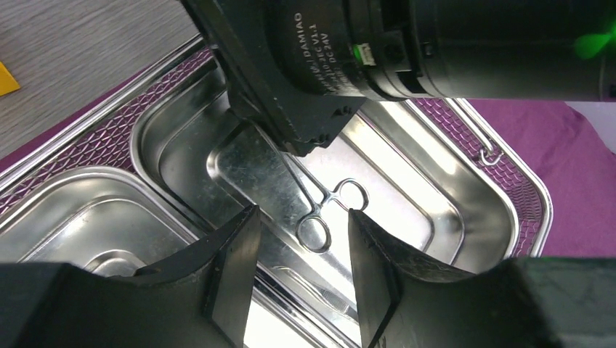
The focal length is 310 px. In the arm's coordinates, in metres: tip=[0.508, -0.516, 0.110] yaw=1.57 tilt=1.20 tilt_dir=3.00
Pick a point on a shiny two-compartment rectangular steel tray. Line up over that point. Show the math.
Shiny two-compartment rectangular steel tray: at (456, 196)
Where the gripper would land: (267, 231)
Error right in the image ~ 0.158 m
Error up in the image ~ 0.035 m
Image right, in the arm's axes = (cos(yaw), sin(yaw)) = (cos(1.57), sin(1.57)) = (0.001, 1.000)
Image up, in the arm's axes = (-sin(yaw), cos(yaw)) = (-1.000, 0.001)
Move = error right * image right + error up * image up = 0.158 * (0.001, 1.000) + 0.035 * (-1.000, 0.001) = (-0.035, 0.158) m
Goal = tip + move = (0.508, -0.516) + (-0.035, 0.158) = (0.473, -0.358) m
Distance to move = sqrt((-0.035)**2 + 0.158**2) = 0.162 m
Lined up to begin with (within 0.02 m)? 0.162 >= 0.02, so no
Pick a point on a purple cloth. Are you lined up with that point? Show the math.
Purple cloth: at (546, 130)
Where the gripper would land: (267, 231)
Error right in the image ~ 0.317 m
Error up in the image ~ 0.126 m
Image right, in the arm's axes = (cos(yaw), sin(yaw)) = (cos(1.57), sin(1.57)) = (0.001, 1.000)
Image up, in the arm's axes = (-sin(yaw), cos(yaw)) = (-1.000, 0.001)
Move = error right * image right + error up * image up = 0.317 * (0.001, 1.000) + 0.126 * (-1.000, 0.001) = (-0.126, 0.317) m
Goal = tip + move = (0.508, -0.516) + (-0.126, 0.317) = (0.382, -0.199) m
Distance to move = sqrt((-0.126)**2 + 0.317**2) = 0.341 m
Lined up (within 0.02 m)? 0.341 >= 0.02, so no
